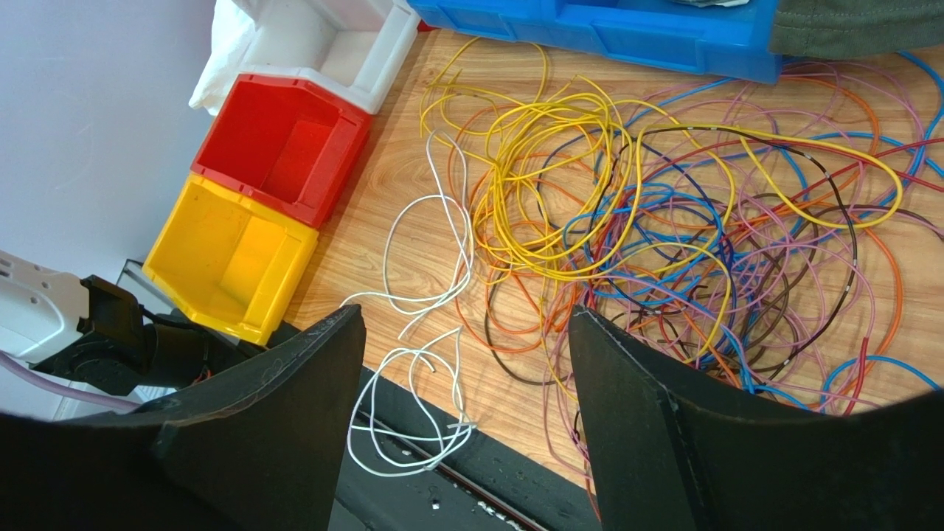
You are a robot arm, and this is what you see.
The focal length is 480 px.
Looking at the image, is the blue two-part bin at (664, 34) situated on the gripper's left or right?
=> Right
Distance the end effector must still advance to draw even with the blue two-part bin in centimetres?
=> Roughly 20.2 cm
